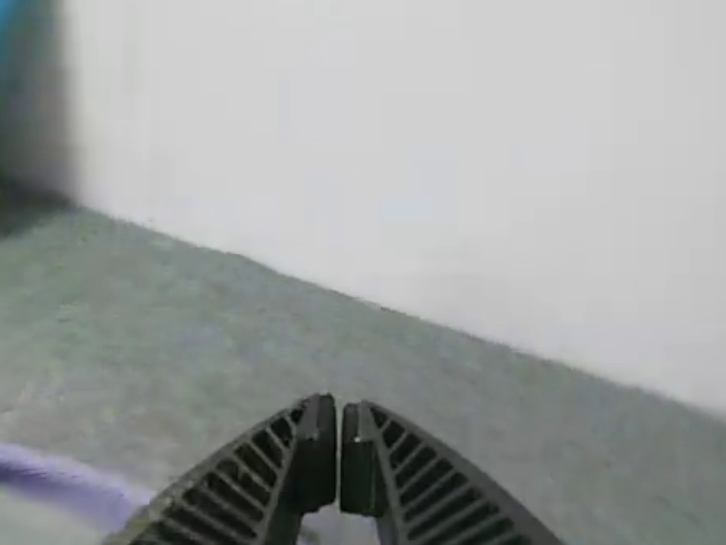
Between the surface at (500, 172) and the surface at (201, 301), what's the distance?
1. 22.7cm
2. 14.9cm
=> 1
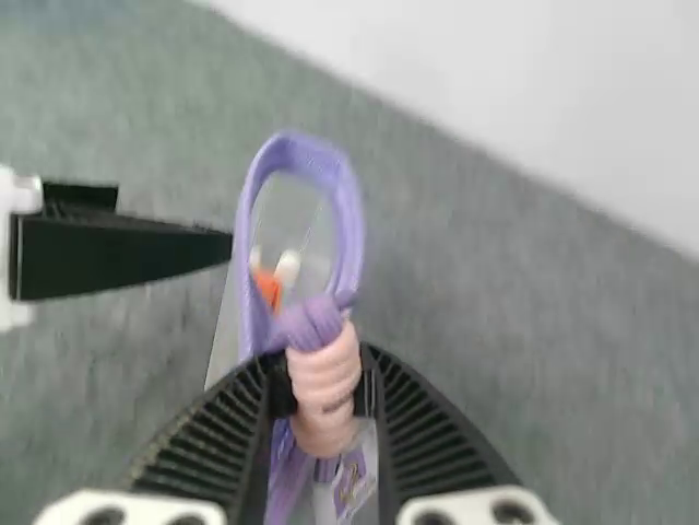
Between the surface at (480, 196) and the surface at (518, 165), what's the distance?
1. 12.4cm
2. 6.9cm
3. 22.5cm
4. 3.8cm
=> 2
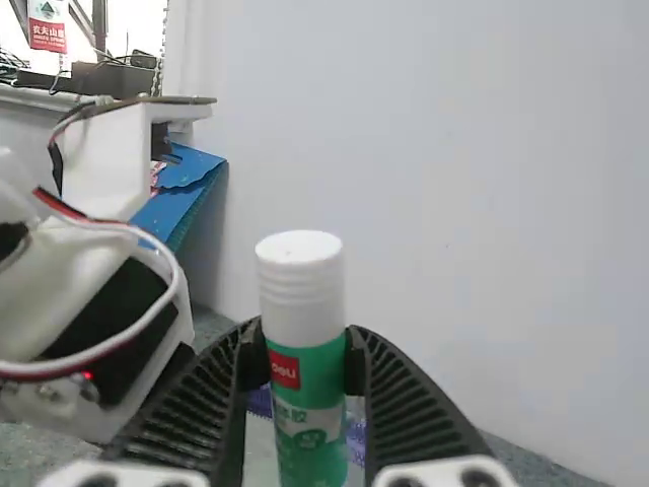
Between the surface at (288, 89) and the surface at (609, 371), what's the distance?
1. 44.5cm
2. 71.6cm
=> 1
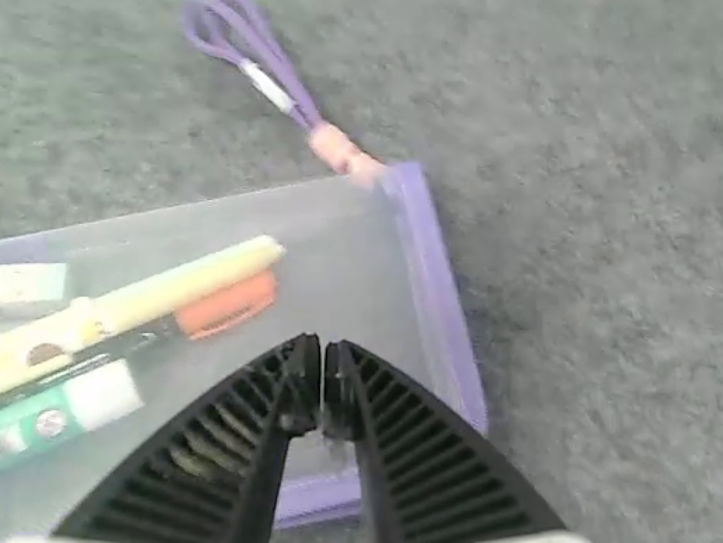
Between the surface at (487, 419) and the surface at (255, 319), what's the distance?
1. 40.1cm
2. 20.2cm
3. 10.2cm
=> 3
